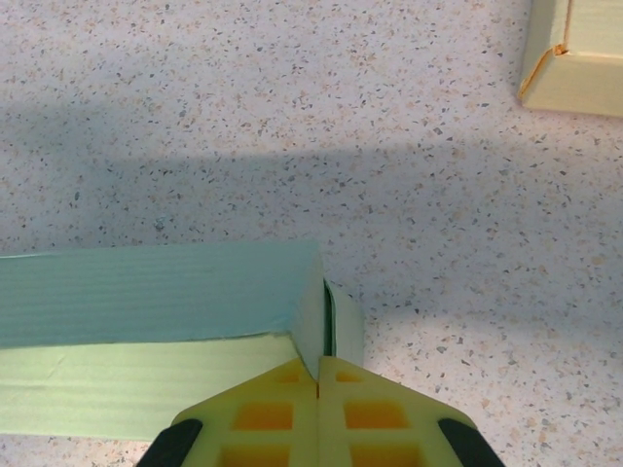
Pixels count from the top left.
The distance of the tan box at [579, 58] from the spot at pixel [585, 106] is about 3.4 centimeters.
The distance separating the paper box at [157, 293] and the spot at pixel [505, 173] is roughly 17.4 centimeters.
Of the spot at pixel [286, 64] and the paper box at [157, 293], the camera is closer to the paper box at [157, 293].
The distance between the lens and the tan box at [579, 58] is 15.7 centimeters.
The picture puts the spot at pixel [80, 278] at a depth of 11.5 centimeters.
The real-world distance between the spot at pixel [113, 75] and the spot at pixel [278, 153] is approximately 13.5 centimeters.
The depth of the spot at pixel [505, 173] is 19.4 centimeters.
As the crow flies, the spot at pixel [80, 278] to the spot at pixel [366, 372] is 9.0 centimeters.
